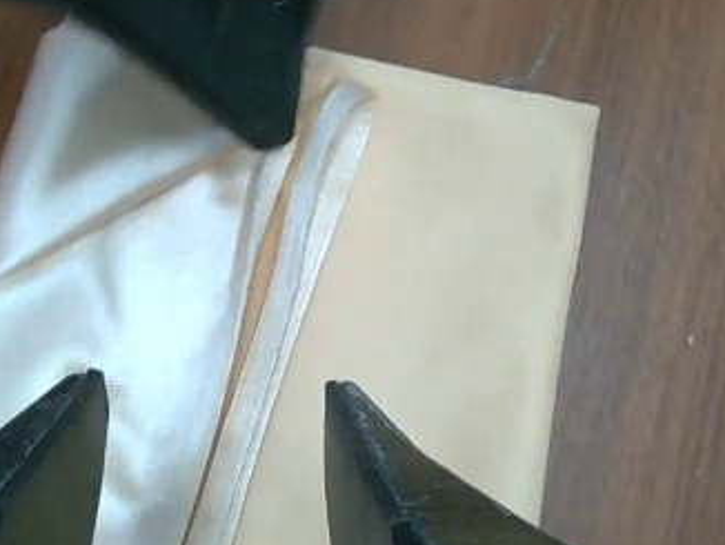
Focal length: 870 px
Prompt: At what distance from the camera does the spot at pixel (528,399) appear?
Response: 9.2 inches.

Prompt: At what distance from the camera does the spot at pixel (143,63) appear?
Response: 7.2 inches.

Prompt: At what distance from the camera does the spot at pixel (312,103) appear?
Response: 9.4 inches.

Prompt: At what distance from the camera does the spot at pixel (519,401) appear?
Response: 9.2 inches.

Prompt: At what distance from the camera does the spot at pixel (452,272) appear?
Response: 9.3 inches.

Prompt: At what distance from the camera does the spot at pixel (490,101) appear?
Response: 9.7 inches.

